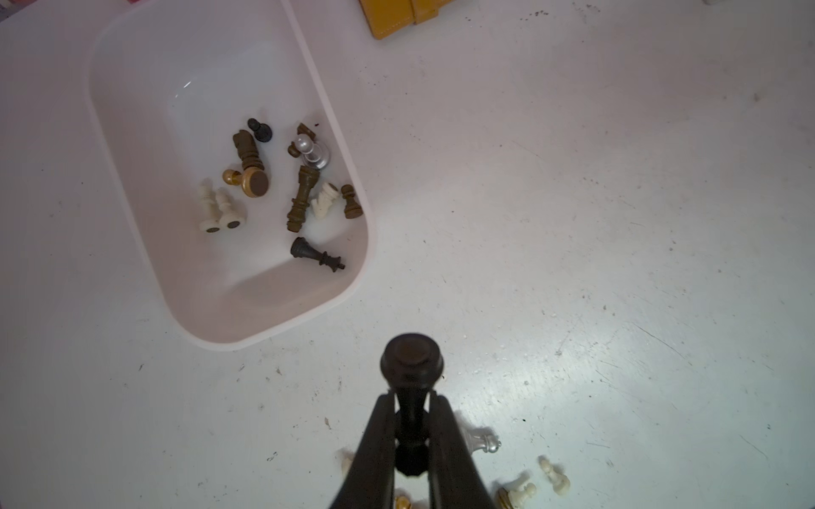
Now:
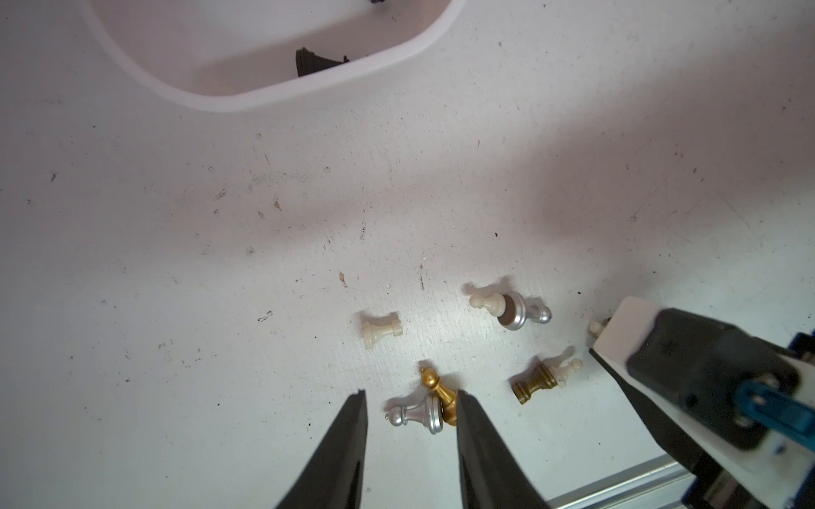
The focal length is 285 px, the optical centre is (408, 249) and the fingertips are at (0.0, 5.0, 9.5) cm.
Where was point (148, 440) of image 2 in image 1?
out of view
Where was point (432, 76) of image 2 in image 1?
[379, 270]
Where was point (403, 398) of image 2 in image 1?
out of view
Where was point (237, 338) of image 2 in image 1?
[252, 475]
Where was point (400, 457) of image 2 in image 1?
out of view
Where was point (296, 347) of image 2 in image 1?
[295, 481]
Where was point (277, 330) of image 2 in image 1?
[281, 467]
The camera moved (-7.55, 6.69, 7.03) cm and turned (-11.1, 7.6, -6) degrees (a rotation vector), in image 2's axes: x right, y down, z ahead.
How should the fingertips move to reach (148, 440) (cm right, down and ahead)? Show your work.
Match in image 1: out of view, so can't triangulate
Depth by eye ≈ 20.7 cm
Right of the camera ≈ -19.0 cm
Down from the camera ≈ 13.0 cm
From the fingertips = (right, down, depth) - fingertips = (-19.0, 13.0, 20.7) - (0.0, 5.0, 9.5) = (-19.0, 8.0, 11.2) cm
Between the fingers? no
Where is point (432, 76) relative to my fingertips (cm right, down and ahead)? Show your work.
Match in image 1: (379, 270)
Lens distortion: small, but non-square pixels can throw off triangulation
Depth by eye ≈ 18.3 cm
Right of the camera ≈ 1.5 cm
Down from the camera ≈ -10.4 cm
From the fingertips = (right, down, depth) - fingertips = (1.5, -10.4, 18.3) - (0.0, 5.0, 9.5) = (1.5, -15.4, 8.8) cm
Between the fingers? no
